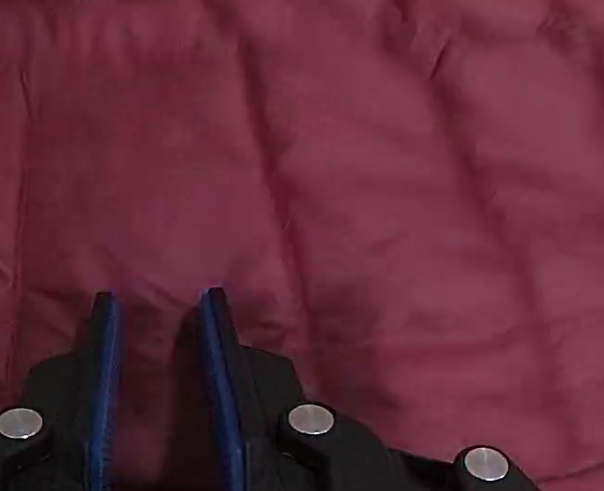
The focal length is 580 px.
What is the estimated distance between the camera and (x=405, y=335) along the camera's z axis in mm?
139

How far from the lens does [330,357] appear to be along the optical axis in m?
0.134

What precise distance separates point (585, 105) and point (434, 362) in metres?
0.115

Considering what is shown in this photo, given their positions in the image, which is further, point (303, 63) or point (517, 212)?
point (303, 63)

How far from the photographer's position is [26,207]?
0.148 metres

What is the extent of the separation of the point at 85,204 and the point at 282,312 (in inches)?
2.45

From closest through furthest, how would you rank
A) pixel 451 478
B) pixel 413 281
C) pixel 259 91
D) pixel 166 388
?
pixel 451 478, pixel 166 388, pixel 413 281, pixel 259 91

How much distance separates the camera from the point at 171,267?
14.3 cm

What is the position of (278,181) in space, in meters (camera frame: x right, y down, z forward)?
(-0.006, -0.018, 0.161)

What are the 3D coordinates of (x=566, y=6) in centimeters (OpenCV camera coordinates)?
(11.7, -9.3, 21.1)

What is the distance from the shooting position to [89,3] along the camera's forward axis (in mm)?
196

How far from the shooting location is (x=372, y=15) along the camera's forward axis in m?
0.201

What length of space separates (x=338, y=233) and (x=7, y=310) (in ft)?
0.287

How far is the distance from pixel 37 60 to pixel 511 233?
16.6cm

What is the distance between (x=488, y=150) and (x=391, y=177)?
35 mm

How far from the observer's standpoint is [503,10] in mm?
207

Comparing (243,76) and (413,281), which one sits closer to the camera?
(413,281)

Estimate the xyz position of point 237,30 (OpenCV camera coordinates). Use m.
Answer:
(-0.020, -0.074, 0.189)

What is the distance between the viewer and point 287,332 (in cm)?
13.6

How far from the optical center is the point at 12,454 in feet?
0.222

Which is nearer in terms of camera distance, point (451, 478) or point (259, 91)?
point (451, 478)

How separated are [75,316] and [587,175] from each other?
159 millimetres

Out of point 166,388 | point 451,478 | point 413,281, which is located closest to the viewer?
point 451,478
